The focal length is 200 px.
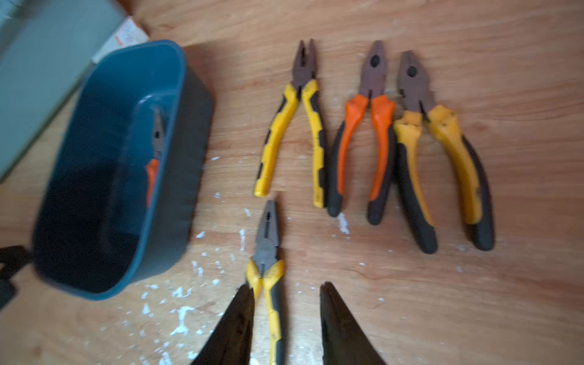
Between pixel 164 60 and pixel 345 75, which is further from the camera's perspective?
pixel 164 60

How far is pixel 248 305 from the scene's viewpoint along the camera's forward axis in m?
0.081

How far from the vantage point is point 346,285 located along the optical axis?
0.178m

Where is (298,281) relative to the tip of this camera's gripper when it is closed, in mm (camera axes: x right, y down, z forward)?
(11, 39, 96)

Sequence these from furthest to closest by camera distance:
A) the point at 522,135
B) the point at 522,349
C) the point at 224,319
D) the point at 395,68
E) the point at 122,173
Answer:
the point at 122,173 > the point at 395,68 > the point at 522,135 > the point at 522,349 > the point at 224,319

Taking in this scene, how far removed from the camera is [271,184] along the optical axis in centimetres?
22.1

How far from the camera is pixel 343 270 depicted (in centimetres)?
18.1

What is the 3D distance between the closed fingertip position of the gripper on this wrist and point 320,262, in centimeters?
10.1

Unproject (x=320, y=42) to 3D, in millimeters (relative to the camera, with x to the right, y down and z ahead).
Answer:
(40, -150, 242)

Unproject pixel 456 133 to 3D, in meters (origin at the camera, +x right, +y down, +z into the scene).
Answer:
(0.136, -0.034, 0.163)

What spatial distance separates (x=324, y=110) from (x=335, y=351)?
19.7 centimetres

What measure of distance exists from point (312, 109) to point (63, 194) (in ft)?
1.000

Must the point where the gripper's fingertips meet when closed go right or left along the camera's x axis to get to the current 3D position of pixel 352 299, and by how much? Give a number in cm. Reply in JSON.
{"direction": "right", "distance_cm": 5.6}

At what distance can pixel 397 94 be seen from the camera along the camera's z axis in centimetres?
20.1

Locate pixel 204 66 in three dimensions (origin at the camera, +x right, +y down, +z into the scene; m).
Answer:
(-0.117, -0.151, 0.295)

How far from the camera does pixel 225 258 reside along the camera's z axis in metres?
0.218

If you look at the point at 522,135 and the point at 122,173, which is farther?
the point at 122,173

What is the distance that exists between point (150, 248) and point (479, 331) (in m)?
0.264

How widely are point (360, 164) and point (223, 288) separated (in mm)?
181

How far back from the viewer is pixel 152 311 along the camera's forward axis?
231 mm

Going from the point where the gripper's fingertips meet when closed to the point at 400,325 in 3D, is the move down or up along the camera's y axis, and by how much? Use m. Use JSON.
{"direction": "down", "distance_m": 0.057}

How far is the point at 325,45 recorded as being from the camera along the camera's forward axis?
0.784 ft

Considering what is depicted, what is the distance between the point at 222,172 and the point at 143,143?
144 millimetres

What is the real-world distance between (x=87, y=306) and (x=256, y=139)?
0.295m

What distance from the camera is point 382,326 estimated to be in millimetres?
163

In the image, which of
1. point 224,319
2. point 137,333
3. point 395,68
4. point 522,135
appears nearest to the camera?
point 224,319
